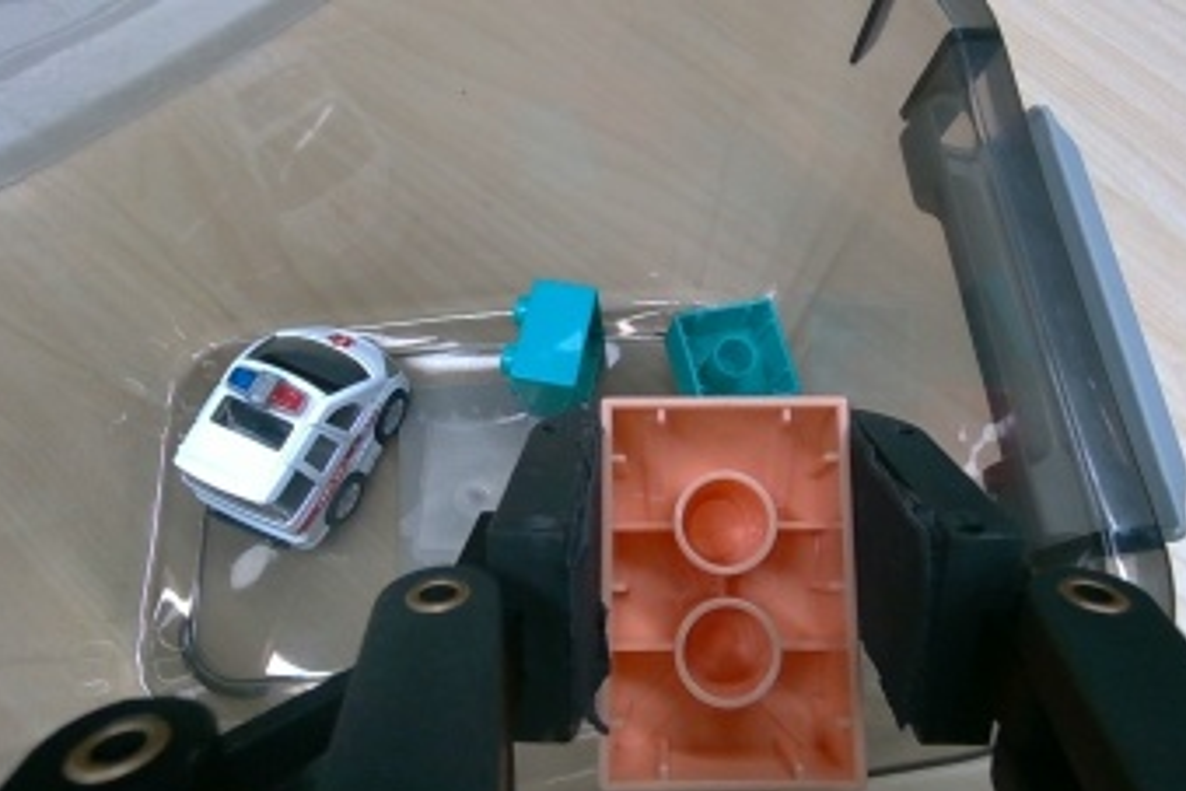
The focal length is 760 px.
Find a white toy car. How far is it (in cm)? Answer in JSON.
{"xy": [306, 411], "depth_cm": 20.0}
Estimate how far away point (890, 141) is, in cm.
16.3
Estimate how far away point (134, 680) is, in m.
0.218
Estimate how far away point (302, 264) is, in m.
0.261
